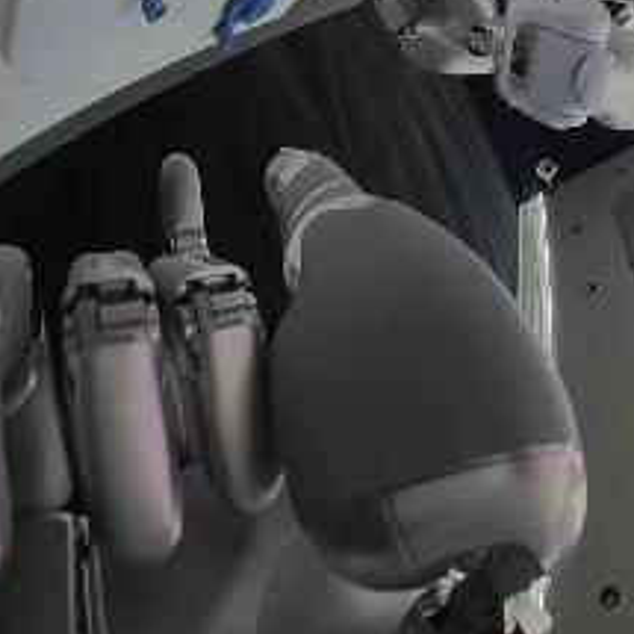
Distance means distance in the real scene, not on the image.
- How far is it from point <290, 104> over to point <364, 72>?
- 58.0 cm.
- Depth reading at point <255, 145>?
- 76.8 cm.
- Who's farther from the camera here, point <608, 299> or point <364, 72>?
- Point <608, 299>.
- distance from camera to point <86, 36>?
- 15.8 cm.
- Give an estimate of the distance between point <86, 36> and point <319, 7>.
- 49.3 cm.
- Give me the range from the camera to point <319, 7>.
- 54.3 cm.
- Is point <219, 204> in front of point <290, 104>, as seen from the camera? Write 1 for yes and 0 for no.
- 1
